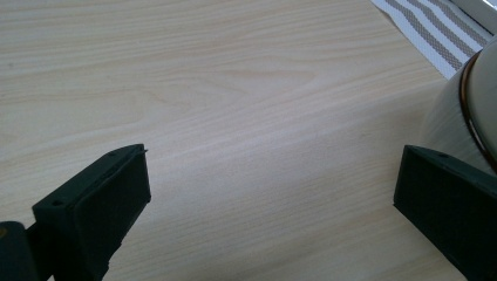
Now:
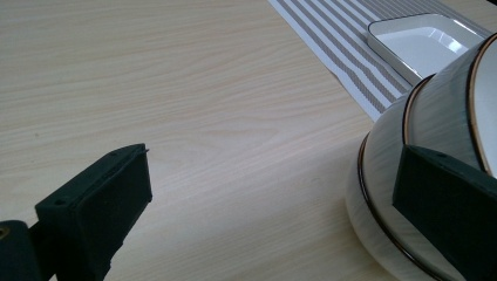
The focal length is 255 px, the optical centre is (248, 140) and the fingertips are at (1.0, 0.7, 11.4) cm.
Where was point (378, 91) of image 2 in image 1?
[442, 35]
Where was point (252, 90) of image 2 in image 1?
[282, 27]
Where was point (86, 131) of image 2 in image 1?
[73, 64]
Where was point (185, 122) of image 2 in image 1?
[198, 59]
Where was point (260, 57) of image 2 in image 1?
out of view
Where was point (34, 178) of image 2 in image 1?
[4, 115]
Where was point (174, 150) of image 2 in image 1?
[182, 91]
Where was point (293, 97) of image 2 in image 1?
[334, 37]
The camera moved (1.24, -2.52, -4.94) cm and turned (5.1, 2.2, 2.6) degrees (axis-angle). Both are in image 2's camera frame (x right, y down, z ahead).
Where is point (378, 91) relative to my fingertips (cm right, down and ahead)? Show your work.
Same point in image 1: (442, 35)
Lens distortion: small
Corrected for the turn = (442, 35) rotated by (-5.1, -2.2, -2.6) degrees = (417, 55)
Disparity in x = 417 - 378 = 39 px
Pixels from centre = 417 - 248 = 169 px
Depth = (focal length * move right - pixels from centre * move ahead) / disparity = (255 * 1.24 - 169 * (-4.94)) / 39 = (316.2 - (-834.86)) / 39 = 1151.06 / 39 = 29.5 cm
Right of the camera = (x - centre x) * depth / focal length = (378 - 248) * 29.5 / 255 = 15.0 cm
Down from the camera = (y - centre y) * depth / focal length = (91 - 140) * 29.5 / 255 = -5.7 cm
From the fingertips = (right, down, depth) - fingertips = (15.0, -5.7, 29.5) - (1.0, 0.7, 11.4) = (14.0, -6.4, 18.1) cm
Between the fingers? no
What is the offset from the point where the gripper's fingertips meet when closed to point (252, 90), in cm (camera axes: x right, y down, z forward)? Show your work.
Same point in image 1: (282, 27)
Lens distortion: small
Corrected for the turn = (282, 27) rotated by (-5.1, -2.2, -2.6) degrees = (267, 52)
Disparity in y = 52 - 90 = -38 px
Pixels from centre = 52 - 140 = -88 px
Depth = (focal length * move down - pixels from centre * move ahead) / disparity = (255 * (-2.52) - (-88) * (-4.94)) / (-38) = (-642.6 - 434.72) / (-38) = -1077.32 / (-38) = 28.4 cm
Right of the camera = (x - centre x) * depth / focal length = (252 - 248) * 28.4 / 255 = 0.4 cm
Down from the camera = (y - centre y) * depth / focal length = (90 - 140) * 28.4 / 255 = -5.6 cm
From the fingertips = (right, down, depth) - fingertips = (0.4, -5.6, 28.4) - (1.0, 0.7, 11.4) = (-0.6, -6.3, 17.0) cm
Between the fingers? no
